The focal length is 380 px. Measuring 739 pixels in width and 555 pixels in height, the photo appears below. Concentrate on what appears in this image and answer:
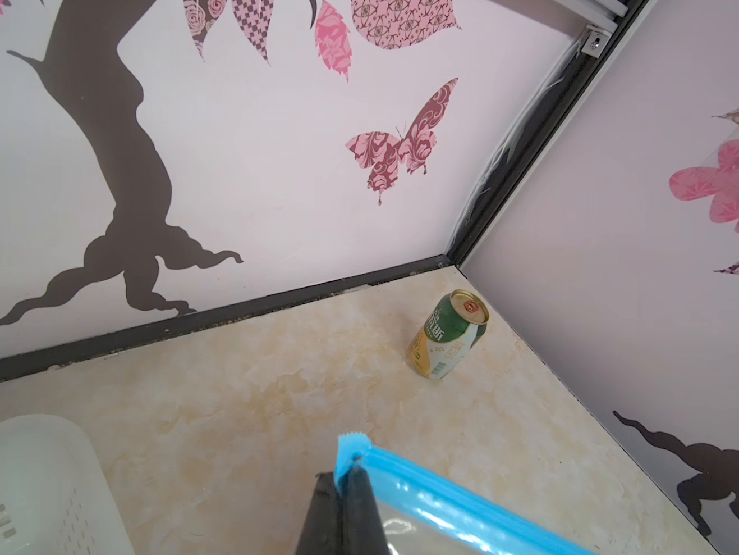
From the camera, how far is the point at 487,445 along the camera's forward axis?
0.498 metres

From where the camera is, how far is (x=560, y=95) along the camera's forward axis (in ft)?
2.090

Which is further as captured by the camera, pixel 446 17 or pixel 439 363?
pixel 439 363

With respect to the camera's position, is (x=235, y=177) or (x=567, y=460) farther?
(x=567, y=460)

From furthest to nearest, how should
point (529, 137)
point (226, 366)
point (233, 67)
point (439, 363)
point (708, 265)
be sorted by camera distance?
point (529, 137) → point (708, 265) → point (439, 363) → point (226, 366) → point (233, 67)

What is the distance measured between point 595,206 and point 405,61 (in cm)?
40.1

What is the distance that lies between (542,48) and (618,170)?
20.8cm

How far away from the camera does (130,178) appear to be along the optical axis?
1.086ft

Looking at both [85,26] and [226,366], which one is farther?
[226,366]

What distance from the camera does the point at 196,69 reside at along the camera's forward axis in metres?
0.307

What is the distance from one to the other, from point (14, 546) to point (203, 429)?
0.495ft

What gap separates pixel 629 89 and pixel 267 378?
640mm

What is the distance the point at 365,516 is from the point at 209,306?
45.9cm

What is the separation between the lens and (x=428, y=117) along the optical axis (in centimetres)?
53.3

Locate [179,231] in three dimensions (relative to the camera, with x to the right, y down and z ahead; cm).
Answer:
(-21.0, -4.8, 39.7)

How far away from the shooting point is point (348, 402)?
0.456 meters

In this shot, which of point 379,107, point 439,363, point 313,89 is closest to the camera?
point 313,89

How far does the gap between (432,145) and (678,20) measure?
1.132 feet

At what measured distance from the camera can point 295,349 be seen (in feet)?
1.564

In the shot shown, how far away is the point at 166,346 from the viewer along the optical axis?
406 mm

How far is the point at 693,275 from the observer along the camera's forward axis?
569 mm

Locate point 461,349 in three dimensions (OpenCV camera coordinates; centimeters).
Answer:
(11.4, 8.4, 48.6)

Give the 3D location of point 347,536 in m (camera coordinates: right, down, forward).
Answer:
(-0.004, 0.045, 0.070)
